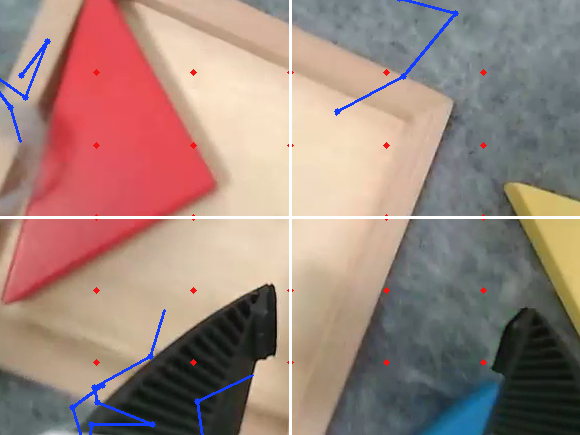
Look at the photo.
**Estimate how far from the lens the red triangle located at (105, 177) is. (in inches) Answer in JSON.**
{"answer_in": 5.2}

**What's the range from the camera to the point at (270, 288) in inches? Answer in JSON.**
{"answer_in": 4.5}

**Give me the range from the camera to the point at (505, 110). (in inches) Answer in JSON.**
{"answer_in": 5.8}

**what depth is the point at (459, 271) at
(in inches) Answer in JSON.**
{"answer_in": 5.7}

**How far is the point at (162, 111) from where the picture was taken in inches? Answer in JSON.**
{"answer_in": 5.3}

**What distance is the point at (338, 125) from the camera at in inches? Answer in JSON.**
{"answer_in": 5.6}

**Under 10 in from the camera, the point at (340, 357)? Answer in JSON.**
{"answer": true}

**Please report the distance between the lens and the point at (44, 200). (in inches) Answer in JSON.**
{"answer_in": 5.2}

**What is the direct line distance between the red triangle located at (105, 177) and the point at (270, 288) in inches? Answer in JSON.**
{"answer_in": 2.3}

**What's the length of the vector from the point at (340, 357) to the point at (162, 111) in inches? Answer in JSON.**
{"answer_in": 3.5}

